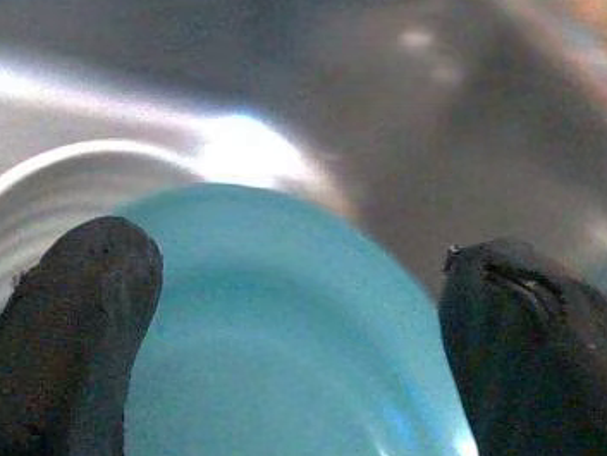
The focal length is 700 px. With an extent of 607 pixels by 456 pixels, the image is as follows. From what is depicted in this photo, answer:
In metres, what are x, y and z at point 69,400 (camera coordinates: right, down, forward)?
(-0.023, 0.017, 0.065)

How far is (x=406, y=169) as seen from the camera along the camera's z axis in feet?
1.140

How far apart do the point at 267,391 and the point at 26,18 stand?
187mm

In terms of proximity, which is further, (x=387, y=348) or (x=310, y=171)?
(x=310, y=171)

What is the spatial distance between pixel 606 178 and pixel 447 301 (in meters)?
0.206

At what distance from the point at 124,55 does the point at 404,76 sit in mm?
134

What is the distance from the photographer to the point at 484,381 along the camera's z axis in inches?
3.64

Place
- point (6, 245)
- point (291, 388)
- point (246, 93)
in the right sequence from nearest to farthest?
point (6, 245), point (291, 388), point (246, 93)

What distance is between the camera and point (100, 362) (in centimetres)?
7.4

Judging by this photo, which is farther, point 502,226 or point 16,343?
point 502,226

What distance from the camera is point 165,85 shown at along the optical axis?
12.91 inches

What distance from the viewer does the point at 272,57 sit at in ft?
1.106

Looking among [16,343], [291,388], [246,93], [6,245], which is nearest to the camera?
[16,343]

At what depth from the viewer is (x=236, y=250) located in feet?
0.765

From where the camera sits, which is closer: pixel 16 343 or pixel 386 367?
pixel 16 343

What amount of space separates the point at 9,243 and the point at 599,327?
0.152 metres

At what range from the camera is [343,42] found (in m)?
0.334

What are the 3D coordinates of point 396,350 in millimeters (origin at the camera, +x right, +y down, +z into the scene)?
(36, 48, 278)

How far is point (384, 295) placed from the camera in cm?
27.6

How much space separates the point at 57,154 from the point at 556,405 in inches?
6.90

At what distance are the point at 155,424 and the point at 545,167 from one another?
19.4cm

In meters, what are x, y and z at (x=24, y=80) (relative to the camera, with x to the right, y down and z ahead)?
(-0.124, -0.065, 0.293)

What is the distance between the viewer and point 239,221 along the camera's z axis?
23.2cm
